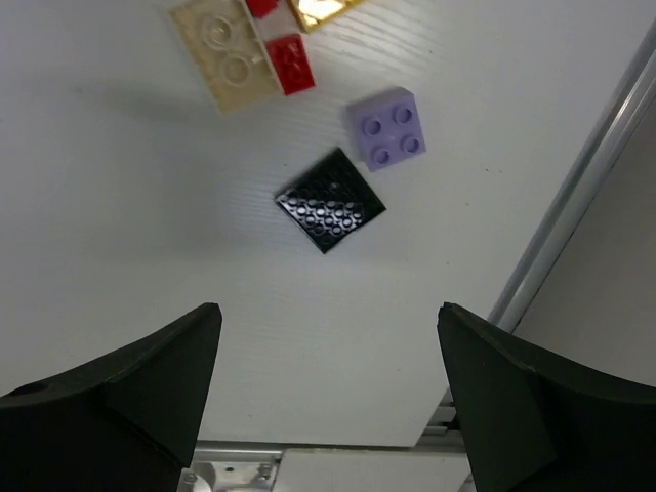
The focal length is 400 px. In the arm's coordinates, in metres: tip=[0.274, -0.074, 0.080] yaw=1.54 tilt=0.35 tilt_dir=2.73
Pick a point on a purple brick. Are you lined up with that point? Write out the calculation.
Purple brick: at (385, 123)
Going straight down, the gripper lands at: (306, 203)
Error right in the picture ≈ 0.039 m
Error up in the picture ≈ 0.048 m
Picture right, in the arm's axes = (cos(yaw), sin(yaw)) = (cos(1.54), sin(1.54)) = (0.031, 1.000)
Picture up, in the arm's axes = (-sin(yaw), cos(yaw)) = (-1.000, 0.031)
Move = error right × picture right + error up × picture up = 0.039 × (0.031, 1.000) + 0.048 × (-1.000, 0.031) = (-0.047, 0.040) m
Goal = tip + move = (0.274, -0.074) + (-0.047, 0.040) = (0.227, -0.034) m
Length of the move = √((-0.047)² + 0.040²) = 0.062 m
Lined up (within 0.02 m)? 0.062 ≥ 0.02, so no
